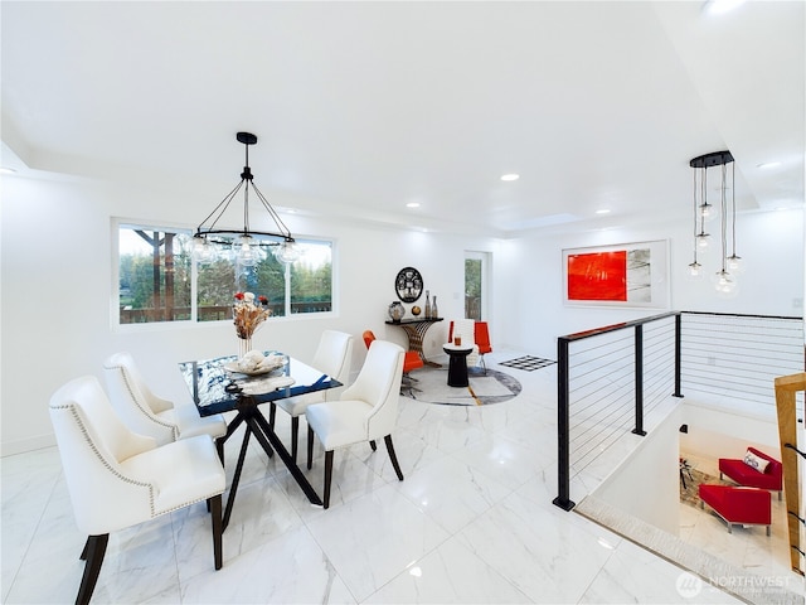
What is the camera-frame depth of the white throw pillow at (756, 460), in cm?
412.1
